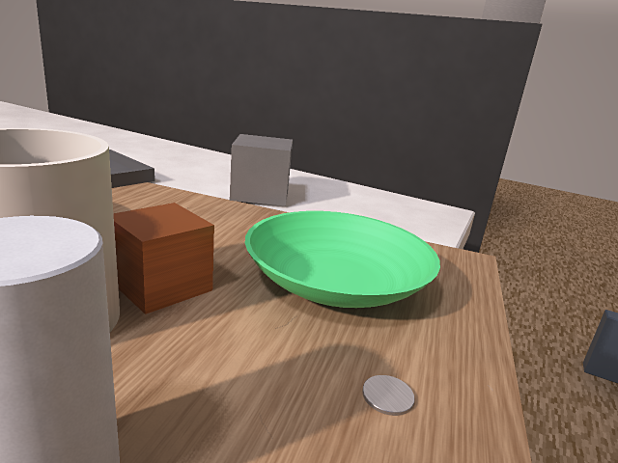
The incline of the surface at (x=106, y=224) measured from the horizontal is 90 degrees.
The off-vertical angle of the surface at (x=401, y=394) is 90 degrees.
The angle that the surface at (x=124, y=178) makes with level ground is 90 degrees.
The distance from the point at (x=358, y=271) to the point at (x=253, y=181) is 6 inches.
